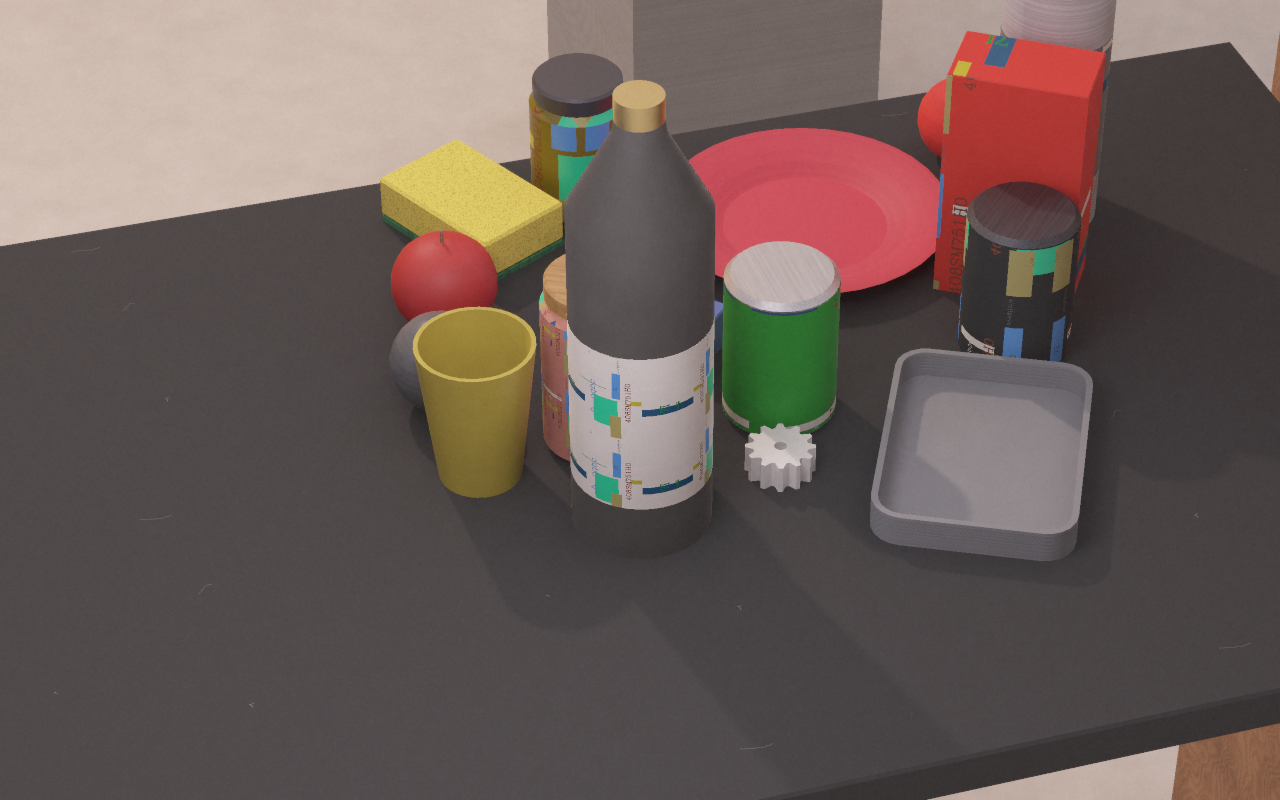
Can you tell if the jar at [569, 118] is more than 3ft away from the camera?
yes
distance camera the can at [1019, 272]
6.7ft
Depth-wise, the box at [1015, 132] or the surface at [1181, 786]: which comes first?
the box at [1015, 132]
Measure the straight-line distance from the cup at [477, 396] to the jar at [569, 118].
1.0ft
